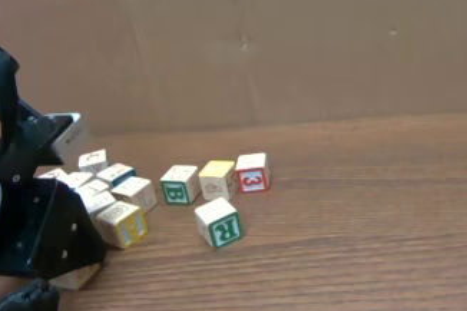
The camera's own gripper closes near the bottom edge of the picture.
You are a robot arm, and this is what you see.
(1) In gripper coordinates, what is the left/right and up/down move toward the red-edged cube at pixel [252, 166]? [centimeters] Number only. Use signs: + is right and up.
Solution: (-5.5, -15.9)
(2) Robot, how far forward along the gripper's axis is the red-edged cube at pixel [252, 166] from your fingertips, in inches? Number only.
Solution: 13.9
